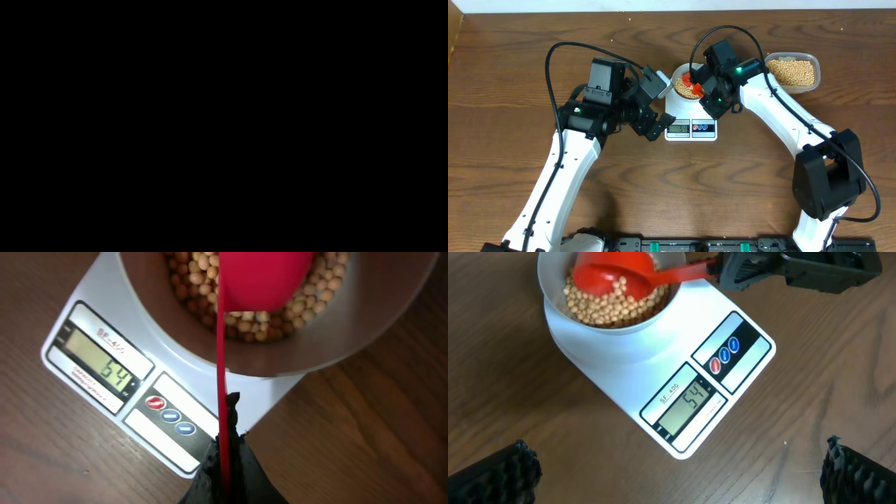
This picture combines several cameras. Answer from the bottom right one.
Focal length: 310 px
Input: How far is the red scoop located at 611,265 displaced sideways from the gripper fingers?
a) right by 2 inches b) left by 2 inches
Output: b
Input: How far are the pincers' tips from the soybeans located at 608,305?
a) 4 inches b) 8 inches
Output: b
Input: Distance the end effector must still advance to draw even with the bowl located at 552,255?
a) 8 inches b) 14 inches
Output: a
Input: Determine whether the gripper is lined up with the bowl located at 552,255 to a tolerance of 2 inches.
a) Yes b) No
Output: b
Input: So is the scale located at 660,359 left of the fingers, or right of them?
a) left b) right
Output: a
